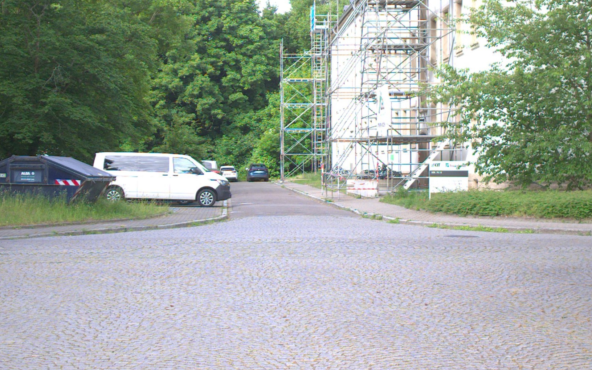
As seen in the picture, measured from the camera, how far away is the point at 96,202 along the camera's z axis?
32.1 metres

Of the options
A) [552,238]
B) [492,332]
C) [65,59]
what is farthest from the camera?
[65,59]

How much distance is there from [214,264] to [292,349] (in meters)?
7.95

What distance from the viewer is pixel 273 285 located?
49.4ft

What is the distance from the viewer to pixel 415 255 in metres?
20.0

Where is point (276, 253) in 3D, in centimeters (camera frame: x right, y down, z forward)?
(-32, 112, 2024)

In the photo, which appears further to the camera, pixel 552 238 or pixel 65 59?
pixel 65 59

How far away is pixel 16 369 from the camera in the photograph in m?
8.94

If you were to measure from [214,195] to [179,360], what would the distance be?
36505mm

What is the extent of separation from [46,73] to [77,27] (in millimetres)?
5833

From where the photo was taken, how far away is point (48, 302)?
13.2 meters

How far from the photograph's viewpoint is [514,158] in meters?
34.9

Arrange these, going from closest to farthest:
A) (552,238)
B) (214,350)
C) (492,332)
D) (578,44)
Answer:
1. (214,350)
2. (492,332)
3. (552,238)
4. (578,44)

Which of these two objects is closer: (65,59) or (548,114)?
(548,114)

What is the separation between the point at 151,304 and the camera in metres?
13.1

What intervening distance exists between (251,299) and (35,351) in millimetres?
3956

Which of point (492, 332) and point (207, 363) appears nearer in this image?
point (207, 363)

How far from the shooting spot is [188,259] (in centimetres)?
1889

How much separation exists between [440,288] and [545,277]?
2300mm

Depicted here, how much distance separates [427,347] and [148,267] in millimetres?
7777

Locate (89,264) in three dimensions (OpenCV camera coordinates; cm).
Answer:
(-295, 114, 1774)

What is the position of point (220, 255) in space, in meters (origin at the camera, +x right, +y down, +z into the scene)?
(-1.19, 1.11, 19.66)

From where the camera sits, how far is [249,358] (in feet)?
30.9
